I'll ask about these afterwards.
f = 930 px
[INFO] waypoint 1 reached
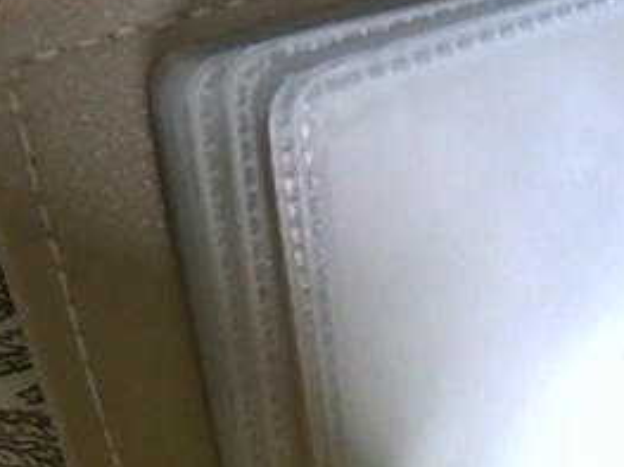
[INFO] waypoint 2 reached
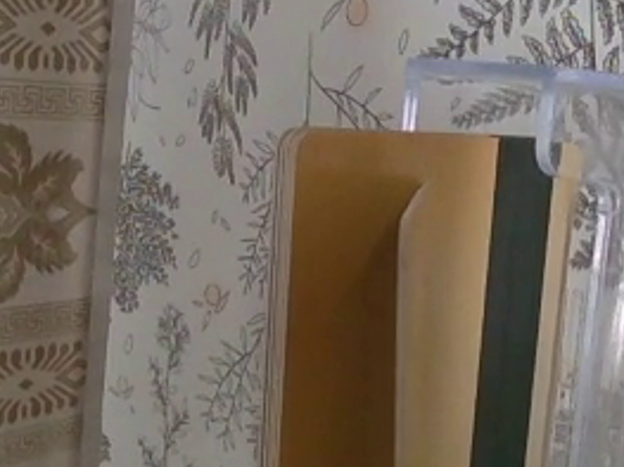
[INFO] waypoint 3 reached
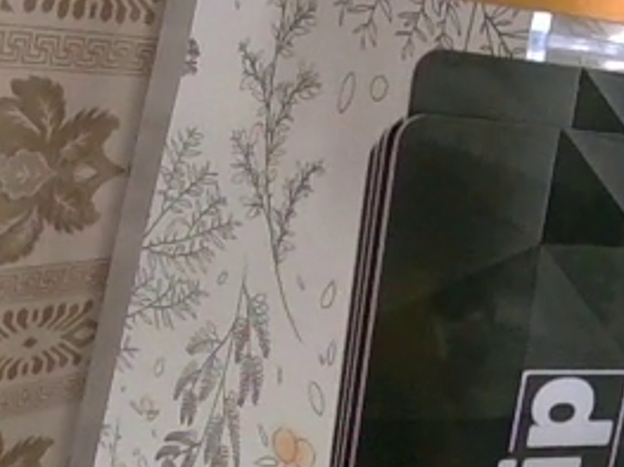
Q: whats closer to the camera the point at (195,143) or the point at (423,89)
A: point at (423,89)
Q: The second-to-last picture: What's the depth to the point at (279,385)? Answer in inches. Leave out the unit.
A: 4.9
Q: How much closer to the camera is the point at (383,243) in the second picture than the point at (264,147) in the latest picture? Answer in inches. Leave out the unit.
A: 5.9
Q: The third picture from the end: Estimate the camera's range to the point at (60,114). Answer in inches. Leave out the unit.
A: 2.7
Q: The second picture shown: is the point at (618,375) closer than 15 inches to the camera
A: Yes.
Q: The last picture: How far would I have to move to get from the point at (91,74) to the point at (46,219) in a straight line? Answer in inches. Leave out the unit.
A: 2.2
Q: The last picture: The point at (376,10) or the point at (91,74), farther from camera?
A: point at (91,74)
